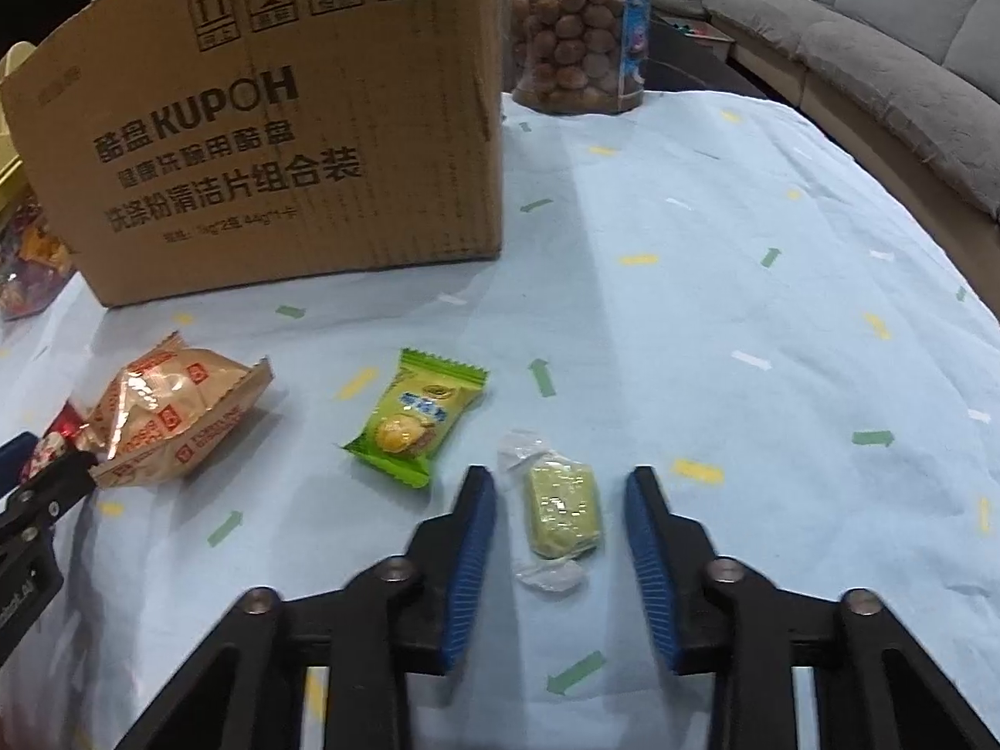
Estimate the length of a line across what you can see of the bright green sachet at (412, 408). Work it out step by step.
Real size ≈ 2.2 cm
Edges: (383, 392), (450, 430)
Size in pixels = √((450 - 383)² + (430 - 392)²) = 77 px
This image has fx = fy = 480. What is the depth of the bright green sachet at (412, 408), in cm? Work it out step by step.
Distance from the camera = focal length × real size / size in pixels = 480 × 2.2 / 77 = 13.7 cm
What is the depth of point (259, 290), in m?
0.179
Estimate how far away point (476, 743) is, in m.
0.082
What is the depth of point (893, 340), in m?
0.161
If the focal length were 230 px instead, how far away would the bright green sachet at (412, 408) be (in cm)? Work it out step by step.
Distance from the camera = focal length × real size / size in pixels = 230 × 2.2 / 77 = 6.6 cm
